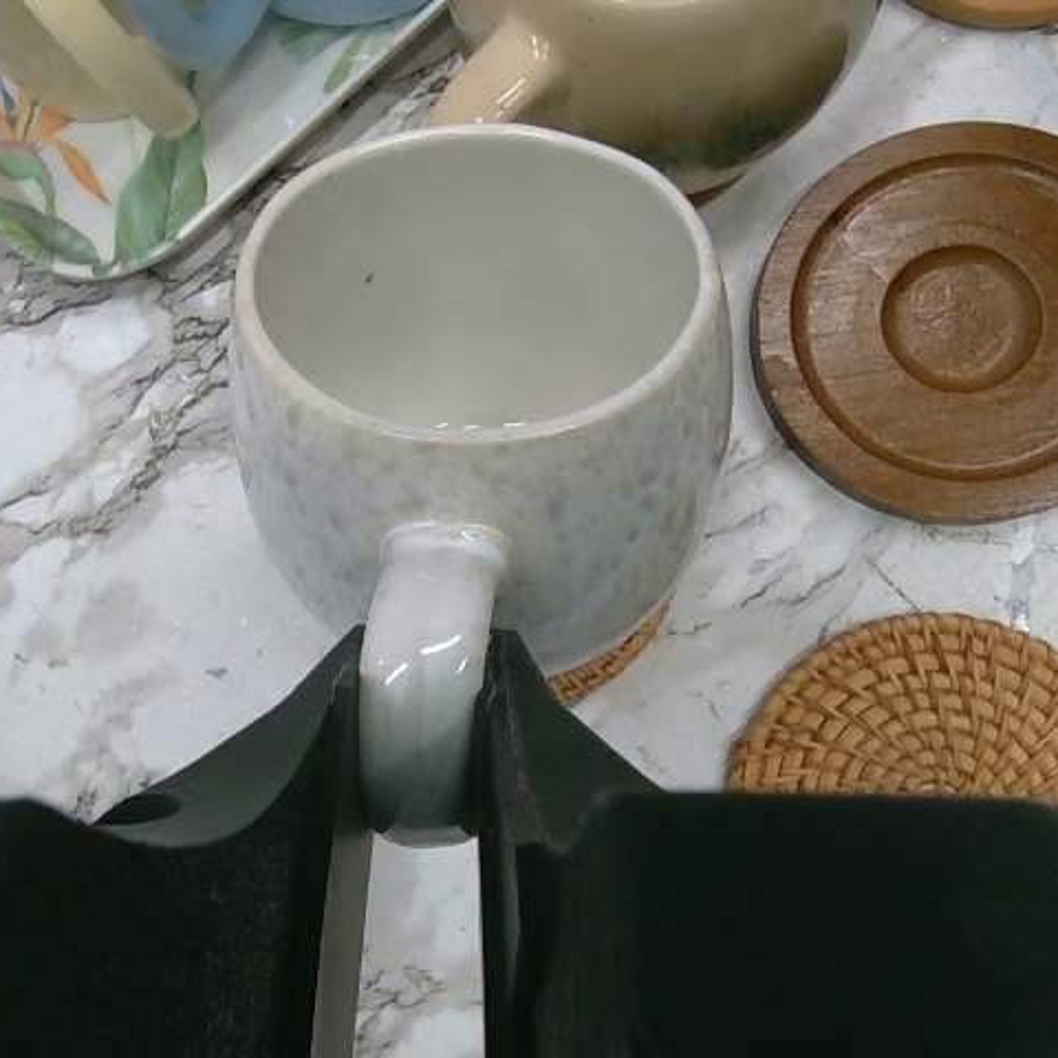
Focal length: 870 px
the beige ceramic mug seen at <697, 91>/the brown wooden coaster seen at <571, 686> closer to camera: the beige ceramic mug
